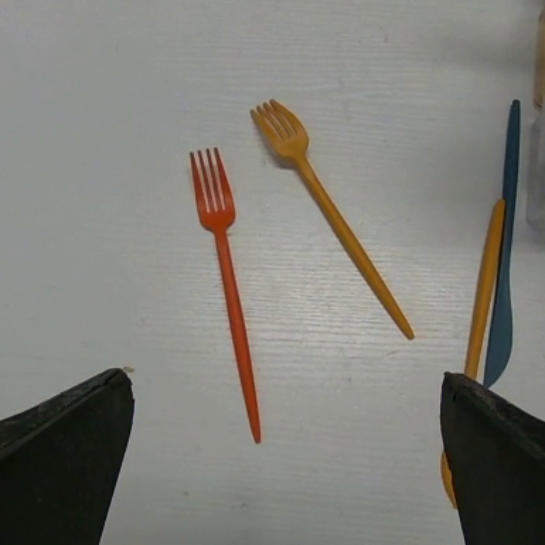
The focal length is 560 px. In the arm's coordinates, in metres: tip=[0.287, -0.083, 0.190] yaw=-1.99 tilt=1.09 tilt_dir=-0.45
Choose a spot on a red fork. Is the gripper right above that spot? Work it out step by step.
Red fork: pixel (227, 282)
Spot straight below the gripper: (278, 412)
Gap right in the image: about -0.032 m
Gap up in the image: about 0.077 m
Image right, in the arm's axes = (cos(yaw), sin(yaw)) = (cos(-1.99), sin(-1.99)) = (-0.407, -0.913)
Image up, in the arm's axes = (-sin(yaw), cos(yaw)) = (0.913, -0.407)
Move = gap right * image right + gap up * image up = -0.032 * (-0.407, -0.913) + 0.077 * (0.913, -0.407) = (0.083, -0.002) m
Target = tip + move = (0.287, -0.083) + (0.083, -0.002) = (0.370, -0.085) m
Length of the move = sqrt(0.083^2 + (-0.002)^2) = 0.083 m
Lined up (within 0.02 m)? 0.083 >= 0.02, so no
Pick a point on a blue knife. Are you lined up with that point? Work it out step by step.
Blue knife: pixel (506, 239)
Spot straight below the gripper: (278, 412)
Gap right in the image: about 0.140 m
Gap up in the image: about 0.107 m
Image right, in the arm's axes = (cos(yaw), sin(yaw)) = (cos(-1.99), sin(-1.99)) = (-0.407, -0.913)
Image up, in the arm's axes = (-sin(yaw), cos(yaw)) = (0.913, -0.407)
Move = gap right * image right + gap up * image up = 0.140 * (-0.407, -0.913) + 0.107 * (0.913, -0.407) = (0.041, -0.171) m
Target = tip + move = (0.287, -0.083) + (0.041, -0.171) = (0.328, -0.254) m
Length of the move = sqrt(0.041^2 + (-0.171)^2) = 0.176 m
Lined up (within 0.02 m)? 0.176 >= 0.02, so no
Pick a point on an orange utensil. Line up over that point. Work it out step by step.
Orange utensil: pixel (482, 292)
Spot straight below the gripper: (278, 412)
Gap right in the image: about 0.124 m
Gap up in the image: about 0.074 m
Image right, in the arm's axes = (cos(yaw), sin(yaw)) = (cos(-1.99), sin(-1.99)) = (-0.407, -0.913)
Image up, in the arm's axes = (-sin(yaw), cos(yaw)) = (0.913, -0.407)
Move = gap right * image right + gap up * image up = 0.124 * (-0.407, -0.913) + 0.074 * (0.913, -0.407) = (0.017, -0.143) m
Target = tip + move = (0.287, -0.083) + (0.017, -0.143) = (0.304, -0.226) m
Length of the move = sqrt(0.017^2 + (-0.143)^2) = 0.144 m
Lined up already (within 0.02 m)? 0.144 >= 0.02, so no
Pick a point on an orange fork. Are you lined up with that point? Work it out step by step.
Orange fork: pixel (331, 218)
Spot straight below the gripper: (278, 412)
Gap right in the image: about 0.031 m
Gap up in the image: about 0.119 m
Image right, in the arm's axes = (cos(yaw), sin(yaw)) = (cos(-1.99), sin(-1.99)) = (-0.407, -0.913)
Image up, in the arm's axes = (-sin(yaw), cos(yaw)) = (0.913, -0.407)
Move = gap right * image right + gap up * image up = 0.031 * (-0.407, -0.913) + 0.119 * (0.913, -0.407) = (0.096, -0.077) m
Target = tip + move = (0.287, -0.083) + (0.096, -0.077) = (0.383, -0.160) m
Length of the move = sqrt(0.096^2 + (-0.077)^2) = 0.123 m
Lined up (within 0.02 m)? 0.123 >= 0.02, so no
